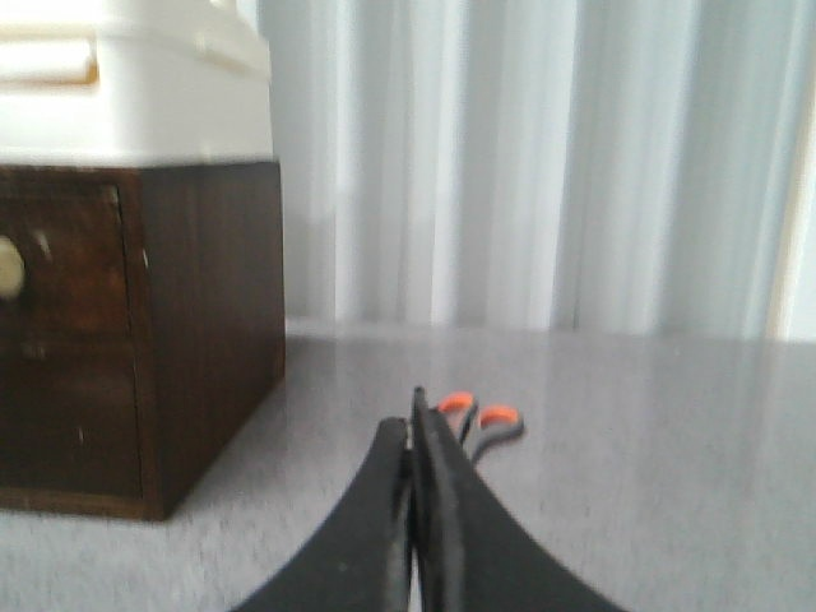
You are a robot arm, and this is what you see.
From the camera's view, the hand is located, with respect to the drawer located at (x=66, y=394), on the right.
Toward the drawer located at (x=66, y=394), the white box located at (x=123, y=82) must move in the image in this vertical direction: down.
Side of the gripper the white box located at (x=123, y=82) is on (as seen in the image): left
